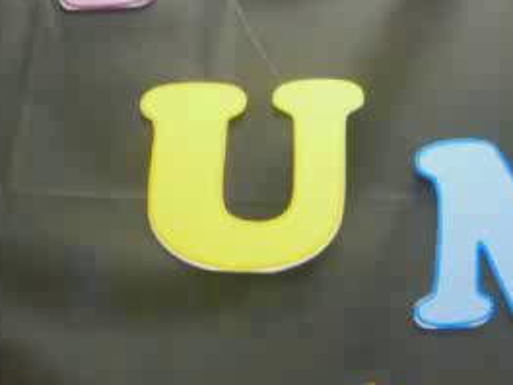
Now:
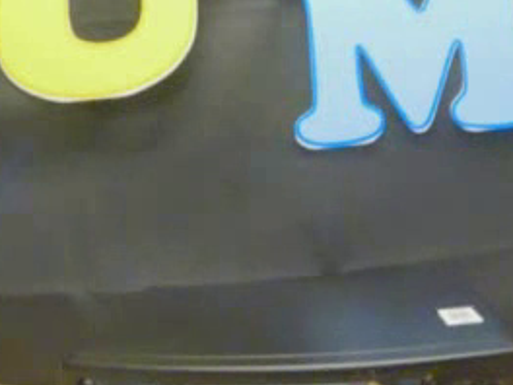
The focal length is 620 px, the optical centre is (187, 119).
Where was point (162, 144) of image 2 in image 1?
[294, 313]
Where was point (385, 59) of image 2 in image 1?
[501, 253]
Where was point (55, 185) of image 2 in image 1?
[192, 340]
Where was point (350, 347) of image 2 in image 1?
out of view
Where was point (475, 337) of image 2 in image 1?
out of view
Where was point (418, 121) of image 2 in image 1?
out of view
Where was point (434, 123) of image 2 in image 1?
out of view
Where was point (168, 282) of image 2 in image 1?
out of view
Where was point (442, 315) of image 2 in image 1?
out of view
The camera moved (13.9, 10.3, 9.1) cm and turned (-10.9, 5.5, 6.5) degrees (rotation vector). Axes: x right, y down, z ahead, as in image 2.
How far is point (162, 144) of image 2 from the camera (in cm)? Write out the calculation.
Match in image 1: (294, 313)
Lens distortion: too large to triangulate
Depth ≈ 84.3 cm
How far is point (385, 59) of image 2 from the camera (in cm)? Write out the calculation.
Match in image 1: (501, 253)
Lens distortion: too large to triangulate
Depth ≈ 81.2 cm
